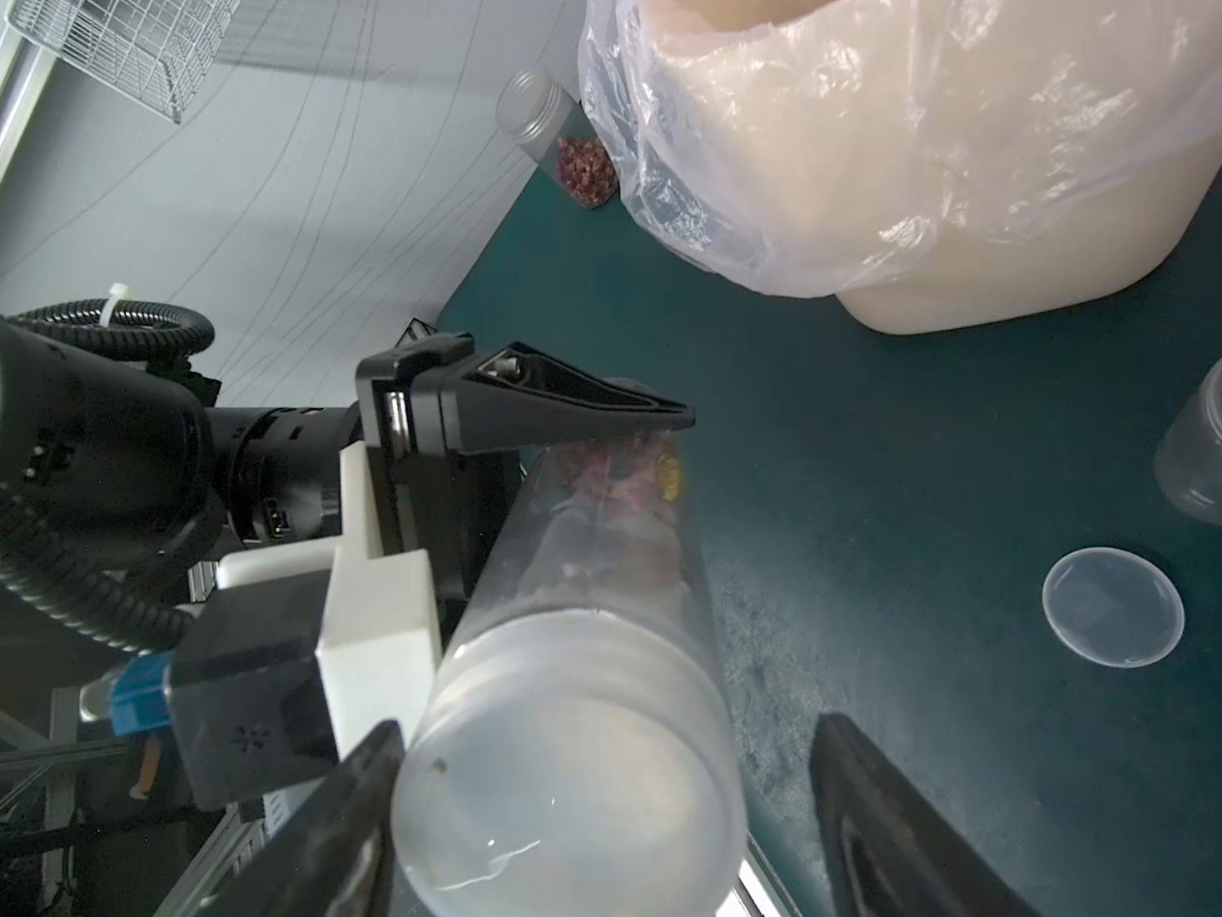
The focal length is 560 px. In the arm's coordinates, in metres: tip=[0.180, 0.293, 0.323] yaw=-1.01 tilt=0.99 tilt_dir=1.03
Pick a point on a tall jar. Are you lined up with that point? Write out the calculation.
Tall jar: pixel (589, 569)
Going straight down, the gripper lands at: (609, 752)
Gap right in the picture ≈ -0.002 m
Gap up in the picture ≈ 0.029 m
Picture right, in the arm's axes = (cos(yaw), sin(yaw)) = (cos(-1.01), sin(-1.01)) = (0.532, -0.847)
Picture up, in the arm's axes = (-sin(yaw), cos(yaw)) = (0.847, 0.532)
Move = gap right * picture right + gap up * picture up = -0.002 * (0.532, -0.847) + 0.029 * (0.847, 0.532) = (0.023, 0.017) m
Goal = tip + move = (0.180, 0.293) + (0.023, 0.017) = (0.203, 0.310) m
Length of the move = sqrt(0.023^2 + 0.017^2) = 0.029 m
Lined up (within 0.02 m)? 0.029 >= 0.02, so no
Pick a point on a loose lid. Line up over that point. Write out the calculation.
Loose lid: pixel (1115, 606)
Going straight down, the gripper lands at: (609, 752)
Gap right in the picture ≈ 0.107 m
Gap up in the picture ≈ 0.044 m
Picture right, in the arm's axes = (cos(yaw), sin(yaw)) = (cos(-1.01), sin(-1.01)) = (0.532, -0.847)
Picture up, in the arm's axes = (-sin(yaw), cos(yaw)) = (0.847, 0.532)
Move = gap right * picture right + gap up * picture up = 0.107 * (0.532, -0.847) + 0.044 * (0.847, 0.532) = (0.094, -0.067) m
Goal = tip + move = (0.180, 0.293) + (0.094, -0.067) = (0.274, 0.226) m
Length of the move = sqrt(0.094^2 + (-0.067)^2) = 0.115 m
Lined up already (within 0.02 m)? 0.115 >= 0.02, so no
